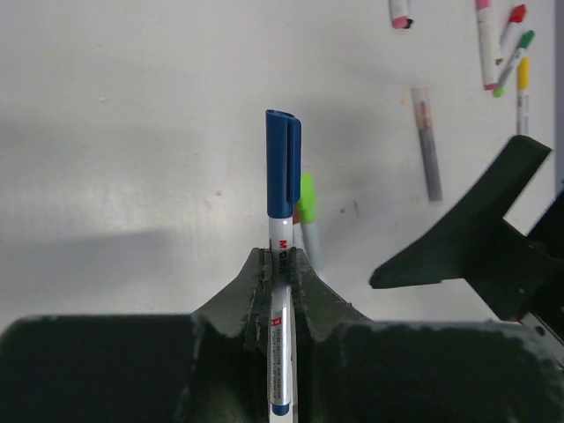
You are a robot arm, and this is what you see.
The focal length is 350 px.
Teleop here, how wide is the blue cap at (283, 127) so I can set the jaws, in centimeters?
Somewhere near 1.3 centimeters.

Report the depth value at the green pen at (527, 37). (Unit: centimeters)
Roughly 47.2 centimeters.

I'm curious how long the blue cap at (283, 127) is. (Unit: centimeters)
I make the blue cap at (283, 127) about 4.0 centimeters.

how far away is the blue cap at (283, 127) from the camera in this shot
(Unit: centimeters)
It's roughly 12.7 centimeters from the lens.

